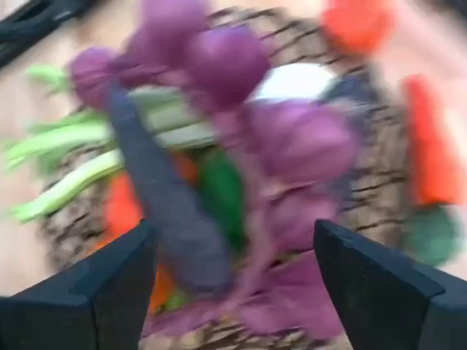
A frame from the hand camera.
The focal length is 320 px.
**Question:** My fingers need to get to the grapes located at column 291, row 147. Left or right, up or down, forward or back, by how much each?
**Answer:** right 0.030 meters / up 0.013 meters / forward 0.061 meters

